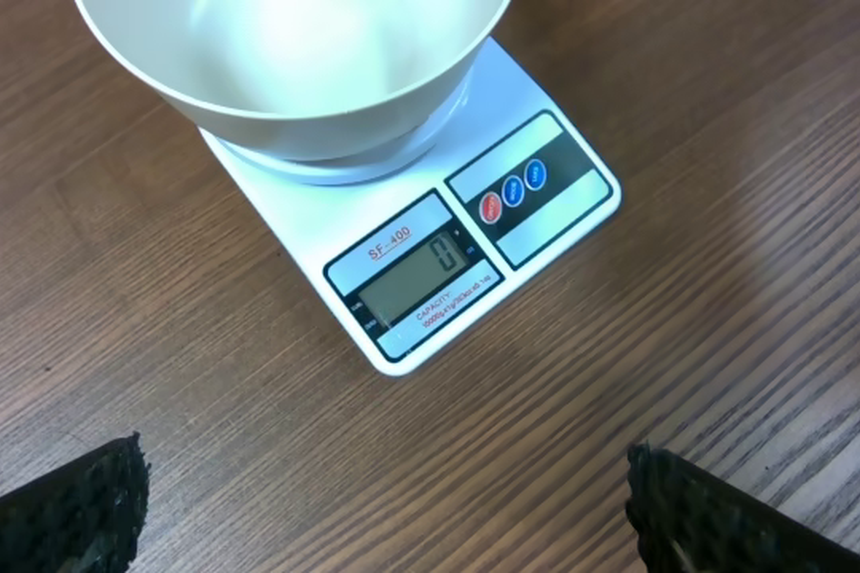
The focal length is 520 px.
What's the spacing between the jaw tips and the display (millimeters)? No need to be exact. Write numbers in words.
one hundred fifty-seven millimetres

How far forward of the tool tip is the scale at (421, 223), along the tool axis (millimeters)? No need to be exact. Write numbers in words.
one hundred sixty-four millimetres

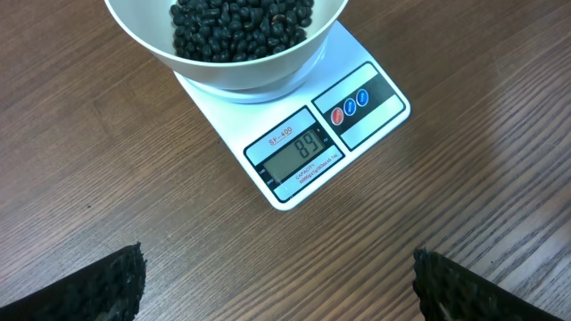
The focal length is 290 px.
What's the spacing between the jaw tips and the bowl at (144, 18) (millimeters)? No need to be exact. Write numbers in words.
two hundred eleven millimetres

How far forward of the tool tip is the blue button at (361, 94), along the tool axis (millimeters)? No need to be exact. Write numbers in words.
one hundred eighty-four millimetres

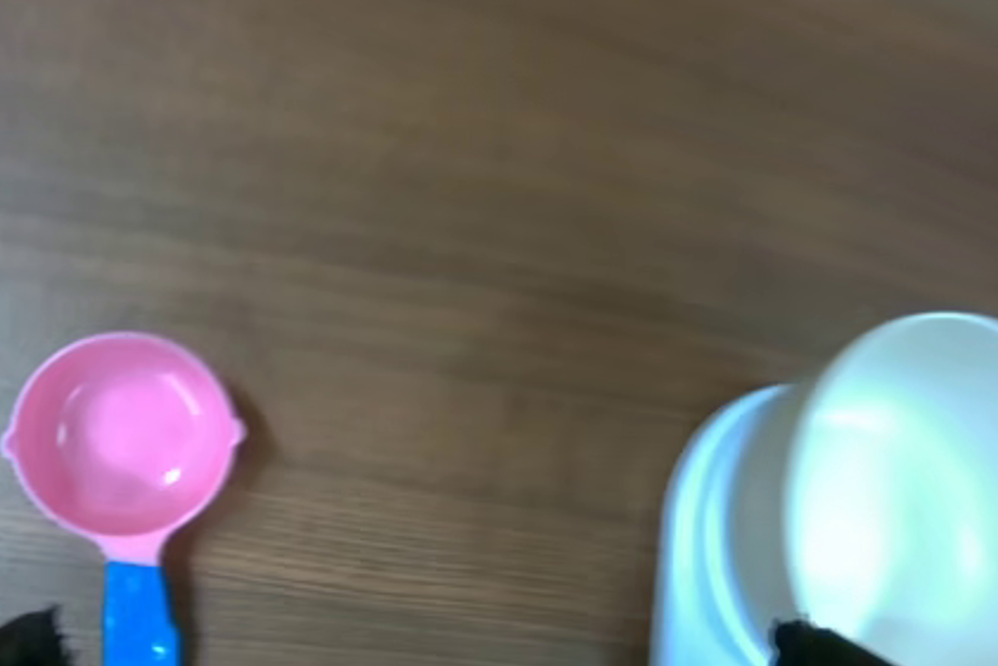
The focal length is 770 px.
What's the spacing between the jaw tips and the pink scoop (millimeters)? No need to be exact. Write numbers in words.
two hundred thirty-three millimetres

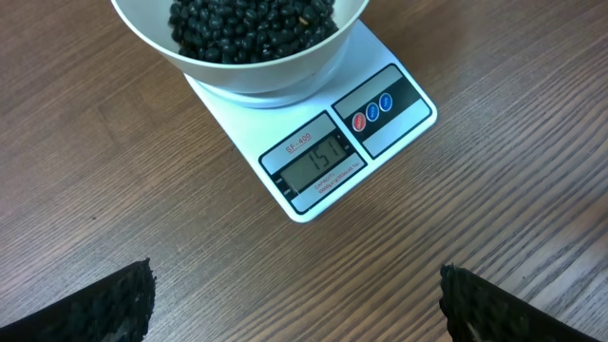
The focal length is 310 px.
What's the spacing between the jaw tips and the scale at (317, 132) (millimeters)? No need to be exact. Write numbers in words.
one hundred sixty-three millimetres

